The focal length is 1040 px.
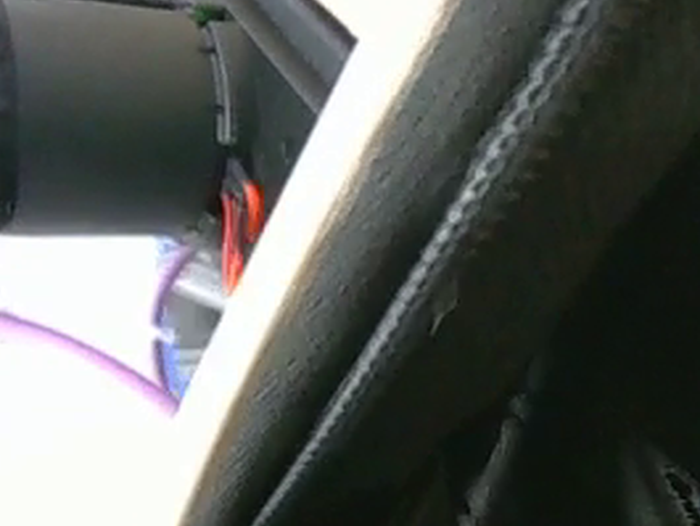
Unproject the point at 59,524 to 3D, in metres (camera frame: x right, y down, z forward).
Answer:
(-0.151, 0.138, 0.571)

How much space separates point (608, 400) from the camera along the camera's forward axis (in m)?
0.164

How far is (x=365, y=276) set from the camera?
101mm

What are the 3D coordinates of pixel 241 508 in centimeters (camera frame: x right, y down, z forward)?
(-1.1, 2.6, 11.2)

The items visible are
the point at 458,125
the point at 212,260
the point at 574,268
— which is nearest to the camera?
the point at 458,125

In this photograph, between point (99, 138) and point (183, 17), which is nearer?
point (99, 138)

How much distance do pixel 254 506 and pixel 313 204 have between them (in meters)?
0.037

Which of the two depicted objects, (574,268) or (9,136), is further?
(9,136)

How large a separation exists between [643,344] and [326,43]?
0.458 feet

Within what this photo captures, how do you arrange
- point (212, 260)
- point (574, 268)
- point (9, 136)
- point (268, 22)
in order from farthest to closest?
point (212, 260)
point (268, 22)
point (9, 136)
point (574, 268)

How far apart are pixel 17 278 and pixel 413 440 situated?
44.5 centimetres

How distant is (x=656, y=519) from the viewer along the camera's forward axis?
11.3 centimetres

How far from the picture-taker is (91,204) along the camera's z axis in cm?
27.9

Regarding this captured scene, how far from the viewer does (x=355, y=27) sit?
26.6 centimetres

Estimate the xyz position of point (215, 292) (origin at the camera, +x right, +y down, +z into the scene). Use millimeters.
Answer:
(-42, 10, 344)

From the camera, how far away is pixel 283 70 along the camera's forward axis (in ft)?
0.910

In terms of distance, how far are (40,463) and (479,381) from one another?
0.508 metres

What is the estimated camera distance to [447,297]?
11.1 centimetres

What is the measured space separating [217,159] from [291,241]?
19.6cm

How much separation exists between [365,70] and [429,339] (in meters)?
0.035

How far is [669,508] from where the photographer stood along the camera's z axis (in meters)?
0.111

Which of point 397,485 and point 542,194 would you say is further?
point 397,485

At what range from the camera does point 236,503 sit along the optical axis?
4.34 inches
